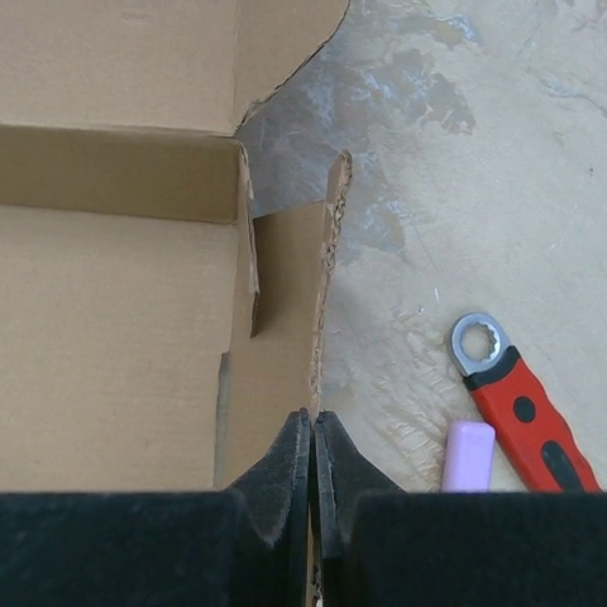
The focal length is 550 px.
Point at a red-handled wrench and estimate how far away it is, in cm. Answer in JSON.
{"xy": [510, 397], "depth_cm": 28.2}
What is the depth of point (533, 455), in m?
0.28
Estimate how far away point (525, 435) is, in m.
0.28
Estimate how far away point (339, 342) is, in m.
0.28
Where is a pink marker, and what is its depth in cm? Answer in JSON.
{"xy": [469, 445], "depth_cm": 27.0}
